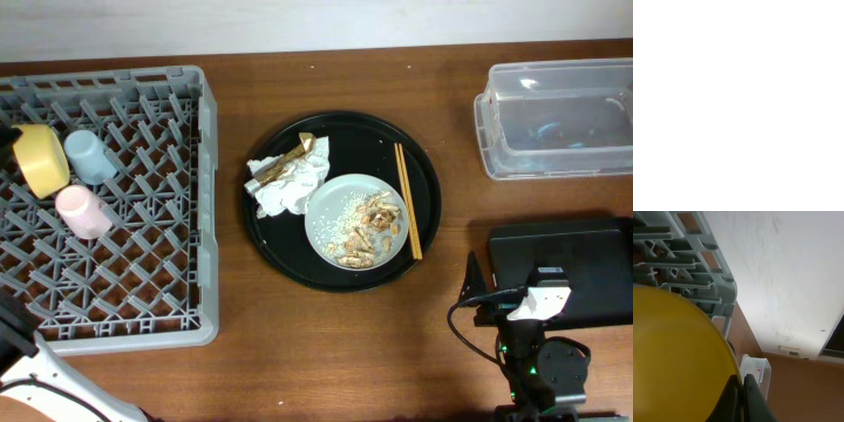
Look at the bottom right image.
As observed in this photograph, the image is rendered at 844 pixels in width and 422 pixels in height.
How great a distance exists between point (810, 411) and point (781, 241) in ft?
3.616

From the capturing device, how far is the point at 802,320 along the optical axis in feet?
2.438

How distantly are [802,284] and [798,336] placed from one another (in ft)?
1.433

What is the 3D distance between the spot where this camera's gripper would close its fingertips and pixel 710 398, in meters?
0.040

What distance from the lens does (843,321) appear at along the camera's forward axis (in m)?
0.745

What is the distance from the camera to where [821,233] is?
0.367m

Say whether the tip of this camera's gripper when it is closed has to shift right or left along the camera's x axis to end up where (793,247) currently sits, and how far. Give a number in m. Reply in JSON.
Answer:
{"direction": "right", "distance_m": 0.119}

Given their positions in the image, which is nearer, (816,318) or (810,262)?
(810,262)

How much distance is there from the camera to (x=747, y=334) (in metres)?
0.923

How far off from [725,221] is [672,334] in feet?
1.124

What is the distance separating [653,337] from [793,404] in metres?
1.249

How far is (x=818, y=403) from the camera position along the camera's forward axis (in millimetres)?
1154

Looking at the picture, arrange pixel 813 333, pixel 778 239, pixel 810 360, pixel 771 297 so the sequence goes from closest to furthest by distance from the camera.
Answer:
1. pixel 778 239
2. pixel 771 297
3. pixel 813 333
4. pixel 810 360

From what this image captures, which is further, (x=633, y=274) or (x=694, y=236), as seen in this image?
(x=694, y=236)

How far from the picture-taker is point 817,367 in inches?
49.21

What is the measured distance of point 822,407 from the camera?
44.89 inches

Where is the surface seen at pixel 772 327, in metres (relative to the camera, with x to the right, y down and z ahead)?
(0.159, 0.054, 0.893)

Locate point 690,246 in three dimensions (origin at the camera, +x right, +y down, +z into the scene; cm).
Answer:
(-7.7, -11.1, 30.5)

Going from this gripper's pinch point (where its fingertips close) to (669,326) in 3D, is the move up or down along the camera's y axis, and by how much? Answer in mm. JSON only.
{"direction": "up", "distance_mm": 27}

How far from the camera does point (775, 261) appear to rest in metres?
0.470

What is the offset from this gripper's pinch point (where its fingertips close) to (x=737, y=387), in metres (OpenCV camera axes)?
(-0.002, -0.005, -0.017)

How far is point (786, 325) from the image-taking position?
0.822 metres

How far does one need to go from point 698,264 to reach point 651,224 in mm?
99

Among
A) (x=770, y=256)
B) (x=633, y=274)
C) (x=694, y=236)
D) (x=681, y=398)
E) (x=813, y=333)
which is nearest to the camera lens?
(x=681, y=398)

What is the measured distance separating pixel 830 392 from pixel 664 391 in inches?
50.49

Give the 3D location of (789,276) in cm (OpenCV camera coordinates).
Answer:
(13.7, -10.8, 51.1)

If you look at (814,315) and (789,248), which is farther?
(814,315)
